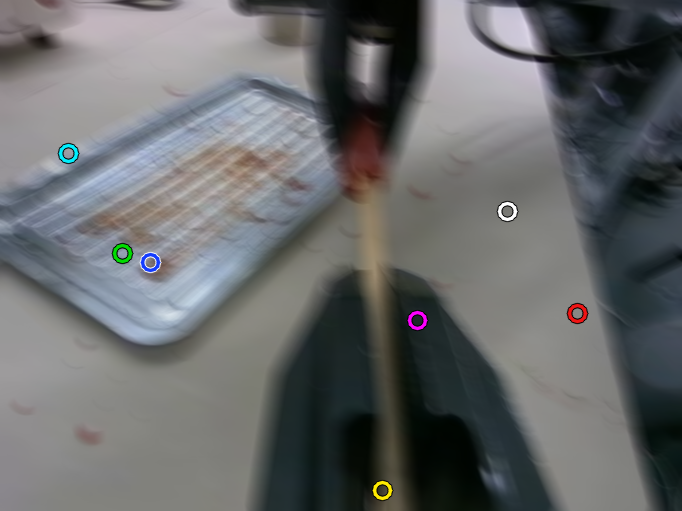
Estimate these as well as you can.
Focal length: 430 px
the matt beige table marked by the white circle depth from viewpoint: 27 cm
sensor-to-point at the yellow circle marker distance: 6 cm
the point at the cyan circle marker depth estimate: 28 cm
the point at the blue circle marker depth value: 21 cm
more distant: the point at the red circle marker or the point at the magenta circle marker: the point at the red circle marker
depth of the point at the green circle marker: 22 cm
